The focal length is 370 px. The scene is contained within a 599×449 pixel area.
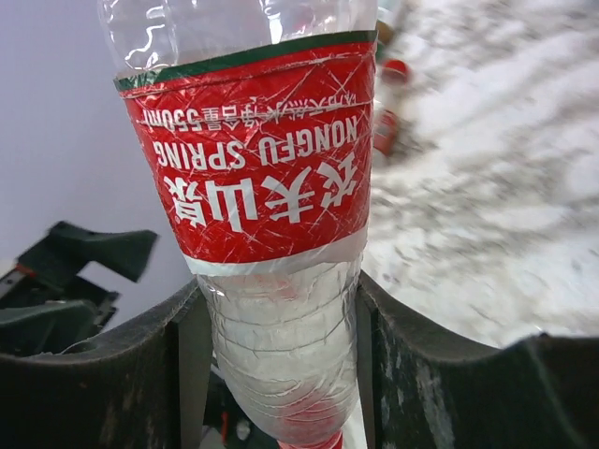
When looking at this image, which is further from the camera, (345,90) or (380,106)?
(380,106)

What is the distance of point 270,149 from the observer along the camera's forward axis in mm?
79

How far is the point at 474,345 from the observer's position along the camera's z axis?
0.232 ft

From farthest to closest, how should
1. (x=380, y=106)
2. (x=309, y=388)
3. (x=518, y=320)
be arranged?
(x=380, y=106) → (x=518, y=320) → (x=309, y=388)

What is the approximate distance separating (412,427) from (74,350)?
67mm

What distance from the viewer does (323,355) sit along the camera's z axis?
0.388 ft

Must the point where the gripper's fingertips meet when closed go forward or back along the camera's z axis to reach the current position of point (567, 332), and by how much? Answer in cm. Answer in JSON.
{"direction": "forward", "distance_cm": 14.9}

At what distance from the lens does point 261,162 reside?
0.080 m

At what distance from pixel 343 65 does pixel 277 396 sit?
104mm

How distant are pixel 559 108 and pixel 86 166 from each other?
2.550ft

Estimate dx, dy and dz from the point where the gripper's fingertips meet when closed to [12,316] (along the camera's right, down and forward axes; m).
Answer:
(-0.213, 0.048, 0.124)

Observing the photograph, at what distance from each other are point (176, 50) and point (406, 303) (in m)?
0.391

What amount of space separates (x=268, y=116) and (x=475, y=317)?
1.145 feet

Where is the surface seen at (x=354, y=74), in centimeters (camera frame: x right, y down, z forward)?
(1.1, -3.3, 8.0)

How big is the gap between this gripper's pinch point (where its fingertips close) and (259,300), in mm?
47

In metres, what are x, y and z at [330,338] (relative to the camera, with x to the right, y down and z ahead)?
(0.009, 0.035, 0.117)

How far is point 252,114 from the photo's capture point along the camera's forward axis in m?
0.075

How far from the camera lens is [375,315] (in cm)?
9.5

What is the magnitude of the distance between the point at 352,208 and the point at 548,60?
40.1 centimetres

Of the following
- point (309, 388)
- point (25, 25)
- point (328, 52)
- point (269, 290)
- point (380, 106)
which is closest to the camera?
point (328, 52)

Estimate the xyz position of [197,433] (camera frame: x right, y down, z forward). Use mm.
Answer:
(-31, 61, 107)

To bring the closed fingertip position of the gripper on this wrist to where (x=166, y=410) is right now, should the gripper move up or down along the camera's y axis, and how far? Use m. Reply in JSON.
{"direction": "down", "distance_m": 0.023}

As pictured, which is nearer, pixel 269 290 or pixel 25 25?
pixel 269 290

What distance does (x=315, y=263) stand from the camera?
0.099 metres

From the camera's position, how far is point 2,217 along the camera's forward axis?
25.48 inches

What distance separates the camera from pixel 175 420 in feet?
0.293

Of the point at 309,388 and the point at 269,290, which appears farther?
the point at 309,388
